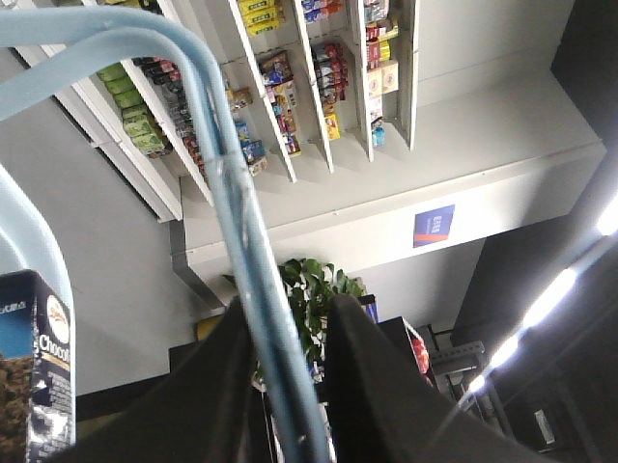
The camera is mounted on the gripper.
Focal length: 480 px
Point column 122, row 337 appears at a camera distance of 8.4 ft.
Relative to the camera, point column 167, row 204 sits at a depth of 11.1 ft.
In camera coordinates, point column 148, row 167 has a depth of 10.3 ft.
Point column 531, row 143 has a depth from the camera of 11.9 ft.
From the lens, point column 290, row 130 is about 11.3 ft away.
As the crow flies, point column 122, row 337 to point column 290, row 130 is 5.8 ft.
